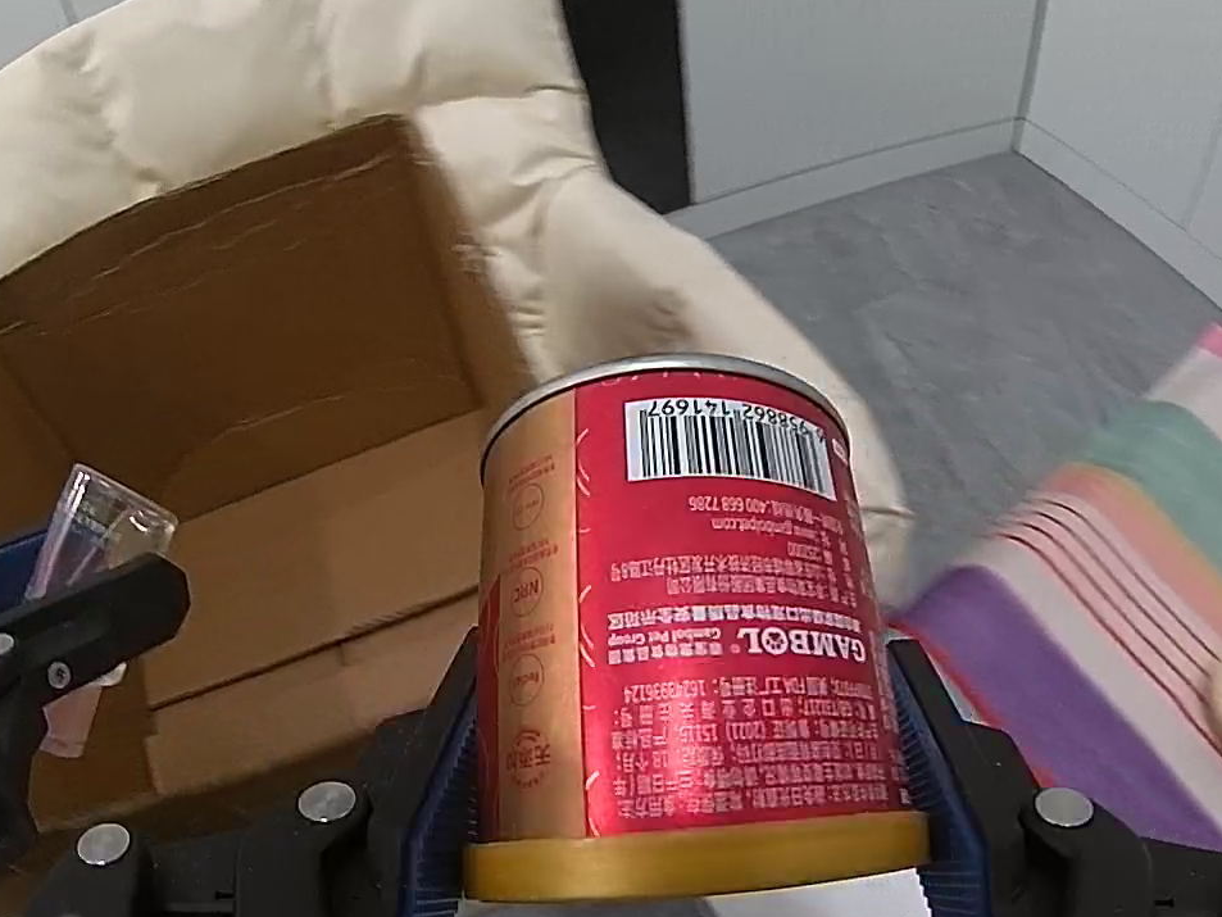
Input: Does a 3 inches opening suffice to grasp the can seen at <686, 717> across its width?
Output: Yes.
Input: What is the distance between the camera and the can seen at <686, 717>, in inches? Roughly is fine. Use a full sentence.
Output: The can seen at <686, 717> is at a depth of 3 inches.
